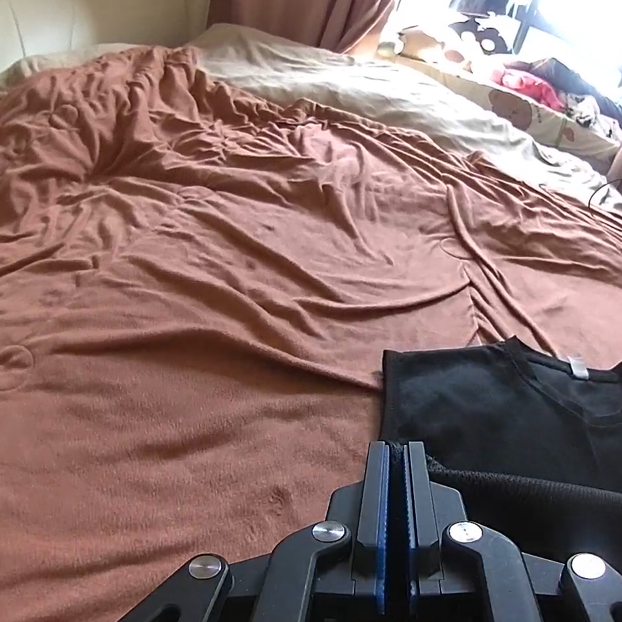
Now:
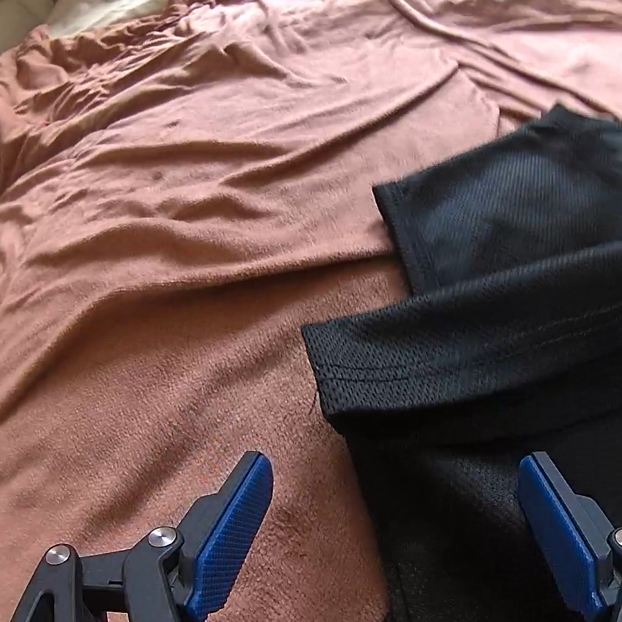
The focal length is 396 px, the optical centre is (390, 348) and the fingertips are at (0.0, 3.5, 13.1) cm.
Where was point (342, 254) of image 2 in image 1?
[353, 379]
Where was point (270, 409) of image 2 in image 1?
[288, 438]
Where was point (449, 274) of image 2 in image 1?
[406, 413]
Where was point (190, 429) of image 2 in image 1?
[237, 429]
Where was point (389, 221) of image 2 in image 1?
[385, 373]
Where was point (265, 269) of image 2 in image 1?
[310, 367]
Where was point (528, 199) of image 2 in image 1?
[466, 390]
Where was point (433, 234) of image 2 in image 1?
[405, 389]
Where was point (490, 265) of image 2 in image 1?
[429, 416]
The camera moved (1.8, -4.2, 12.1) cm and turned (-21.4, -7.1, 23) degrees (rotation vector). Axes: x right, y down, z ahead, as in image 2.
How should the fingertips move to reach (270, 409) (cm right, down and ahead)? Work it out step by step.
In image 1: (288, 438)
Lens distortion: small
With the camera's turn undone = (288, 438) rotated by (21.4, 7.1, -23) degrees = (352, 313)
Disparity in y = 313 - 409 = -96 px
Pixels from centre = 313 - 348 = -35 px
Depth = (focal length * move down - pixels from centre * move ahead) / disparity = (396 * (-4.2) - (-35) * 12.1) / (-96) = (-1663.2 - (-423.5)) / (-96) = -1239.7 / (-96) = 12.9 cm
Right of the camera ≈ -4.1 cm
Down from the camera ≈ 2.0 cm
Offset = (right, down, depth) - fingertips = (-4.1, 2.0, 12.9) - (0.0, 3.5, 13.1) = (-4.1, -1.5, -0.2) cm
Between the fingers? maybe
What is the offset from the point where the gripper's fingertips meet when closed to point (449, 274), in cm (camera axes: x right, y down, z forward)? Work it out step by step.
In image 1: (406, 413)
Lens distortion: small
With the camera's turn undone = (406, 413) rotated by (21.4, 7.1, -23) degrees = (450, 245)
Disparity in y = 245 - 274 = -29 px
Pixels from centre = 245 - 348 = -103 px
Depth = (focal length * move down - pixels from centre * move ahead) / disparity = (396 * (-4.2) - (-103) * 12.1) / (-29) = (-1663.2 - (-1246.3)) / (-29) = -416.9 / (-29) = 14.4 cm
Right of the camera = (x - centre x) * depth / focal length = (449 - 390) * 14.4 / 396 = 2.1 cm
Down from the camera = (y - centre y) * depth / focal length = (274 - 348) * 14.4 / 396 = -2.7 cm
Offset = (right, down, depth) - fingertips = (2.1, -2.7, 14.4) - (0.0, 3.5, 13.1) = (2.1, -6.2, 1.3) cm
Between the fingers? no
